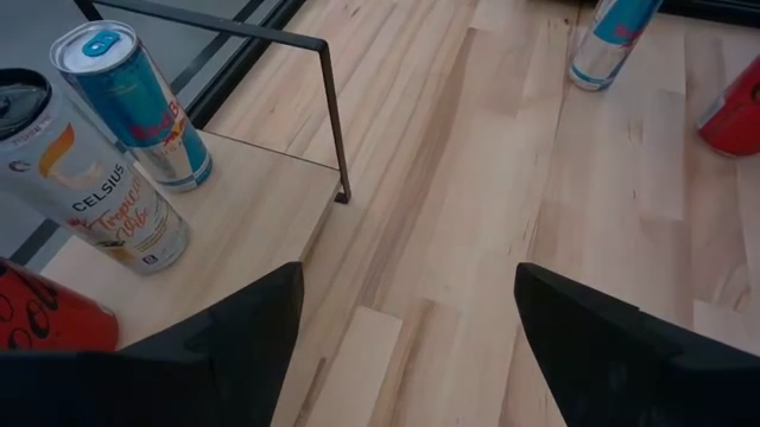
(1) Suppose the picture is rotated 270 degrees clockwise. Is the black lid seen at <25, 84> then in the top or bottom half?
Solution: bottom
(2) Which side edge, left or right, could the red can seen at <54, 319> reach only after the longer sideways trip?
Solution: right
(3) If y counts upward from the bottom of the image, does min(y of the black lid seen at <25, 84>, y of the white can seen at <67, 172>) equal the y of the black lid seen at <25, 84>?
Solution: no
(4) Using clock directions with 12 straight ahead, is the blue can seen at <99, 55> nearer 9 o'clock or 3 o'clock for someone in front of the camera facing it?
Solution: 3 o'clock
